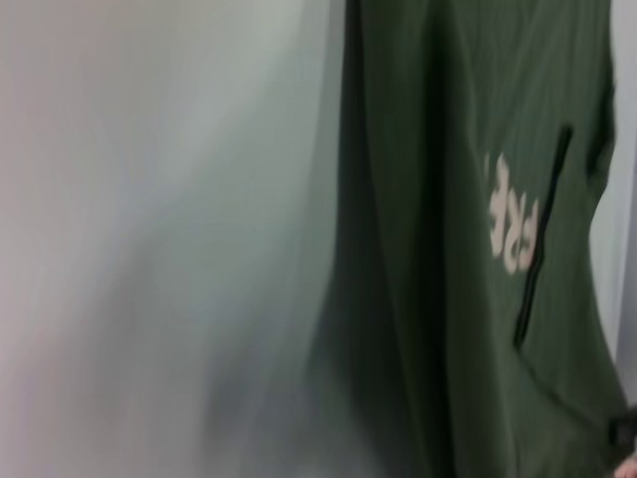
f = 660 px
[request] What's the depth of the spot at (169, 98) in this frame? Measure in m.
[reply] 0.157m
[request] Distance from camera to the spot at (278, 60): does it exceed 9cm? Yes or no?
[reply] Yes
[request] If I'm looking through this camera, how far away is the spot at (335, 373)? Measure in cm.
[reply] 23.1cm
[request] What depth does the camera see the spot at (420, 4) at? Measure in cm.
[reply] 23.6cm
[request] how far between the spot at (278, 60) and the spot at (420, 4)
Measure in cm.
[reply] 7.2cm
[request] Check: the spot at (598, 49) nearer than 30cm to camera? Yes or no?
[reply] No
